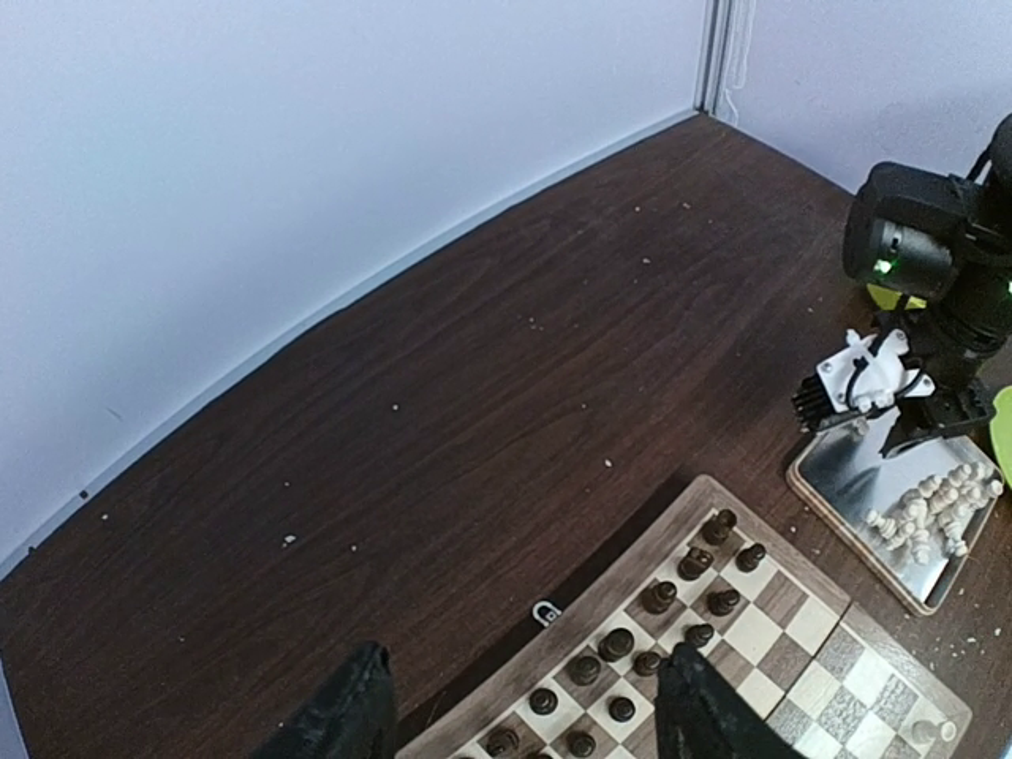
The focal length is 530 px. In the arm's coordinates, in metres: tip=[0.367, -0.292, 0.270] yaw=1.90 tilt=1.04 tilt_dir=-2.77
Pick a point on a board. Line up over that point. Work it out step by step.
Board: pixel (827, 679)
Going straight down, the gripper lands at: (551, 707)
Gap right in the picture ≈ 0.179 m
Gap up in the picture ≈ -0.001 m
Picture right, in the arm's axes = (cos(yaw), sin(yaw)) = (cos(1.90), sin(1.90)) = (-0.323, 0.946)
Picture up, in the arm's axes = (-sin(yaw), cos(yaw)) = (-0.946, -0.323)
Move = gap right × picture right + gap up × picture up = 0.179 × (-0.323, 0.946) + (-0.001) × (-0.946, -0.323) = (-0.057, 0.170) m
Target = tip + move = (0.367, -0.292) + (-0.057, 0.170) = (0.310, -0.122) m
Distance to move = √((-0.057)² + 0.170²) = 0.179 m
Lined up before moving (within 0.02 m)? 0.179 ≥ 0.02, so no
